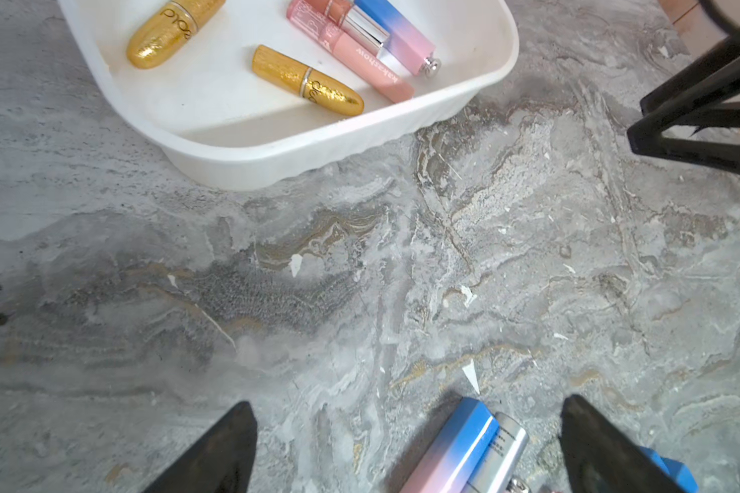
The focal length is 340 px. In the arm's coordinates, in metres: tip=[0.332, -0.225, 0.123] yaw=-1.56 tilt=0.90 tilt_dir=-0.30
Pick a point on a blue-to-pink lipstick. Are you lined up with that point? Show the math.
Blue-to-pink lipstick: at (395, 23)
Where the gripper would land, going straight down: (340, 387)
Offset right in the image ≈ 0.021 m
Offset up in the image ≈ 0.238 m
Image right, in the arm's axes = (cos(yaw), sin(yaw)) = (cos(-1.56), sin(-1.56)) = (0.011, -1.000)
Image up, in the arm's axes = (-sin(yaw), cos(yaw)) = (1.000, 0.011)
Move = offset right · image right + offset up · image up = 0.021 · (0.011, -1.000) + 0.238 · (1.000, 0.011) = (0.238, -0.018) m
New position = tip + move = (0.332, -0.225) + (0.238, -0.018) = (0.570, -0.243) m
Length of the move = √(0.238² + (-0.018)²) = 0.239 m
Lined up (within 0.02 m)? 0.239 ≥ 0.02, so no
